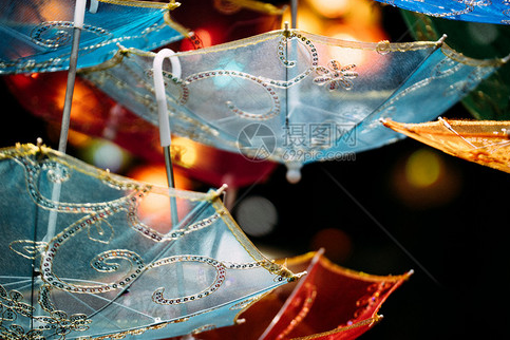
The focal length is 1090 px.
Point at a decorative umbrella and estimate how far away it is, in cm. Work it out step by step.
Location: (296, 92)
Opposite edges: (83, 76), (502, 63)
Span in the image = √((502 − 83)² + (76 − 63)²) = 419 px
Physical span ≈ 27.7 cm
Distance = focal length × physical span ÷ span in the image = 1090 × 27.7 ÷ 419 = 72.1 cm
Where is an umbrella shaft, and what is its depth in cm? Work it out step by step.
Location: (69, 90)
Opposite edges: (61, 151), (77, 27)
Span in the image = √((77 − 61)² + (151 − 27)²) = 125 px
Physical span ≈ 7.7 cm
Distance = focal length × physical span ÷ span in the image = 1090 × 7.7 ÷ 125 = 67.1 cm
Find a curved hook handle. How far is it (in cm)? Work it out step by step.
Location: (162, 92)
Opposite edges: (163, 146), (165, 49)
Span in the image = √((165 − 163)² + (146 − 49)²) = 97 px
Physical span ≈ 6.1 cm
Distance = focal length × physical span ÷ span in the image = 1090 × 6.1 ÷ 97 = 68.5 cm
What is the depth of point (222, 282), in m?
0.616
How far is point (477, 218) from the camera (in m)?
0.867
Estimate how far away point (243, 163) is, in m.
0.807
